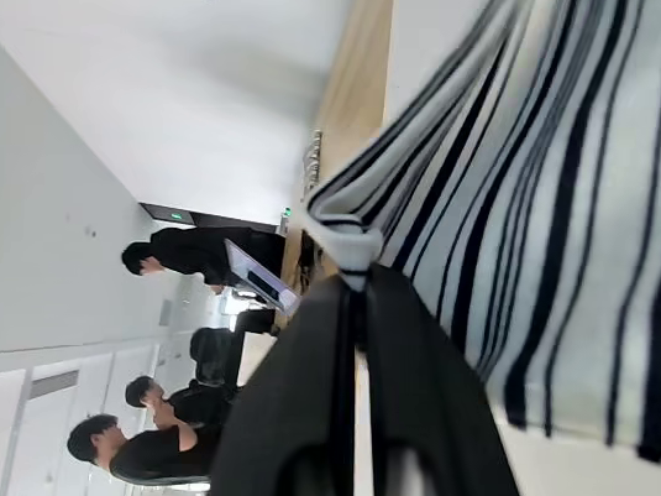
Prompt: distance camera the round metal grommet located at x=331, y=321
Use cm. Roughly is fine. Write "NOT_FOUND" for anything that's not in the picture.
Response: NOT_FOUND

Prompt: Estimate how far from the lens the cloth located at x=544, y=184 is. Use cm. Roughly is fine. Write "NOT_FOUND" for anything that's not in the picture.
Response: 11 cm

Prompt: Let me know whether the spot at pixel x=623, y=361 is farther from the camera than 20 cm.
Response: no

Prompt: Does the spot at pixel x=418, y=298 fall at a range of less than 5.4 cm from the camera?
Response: no

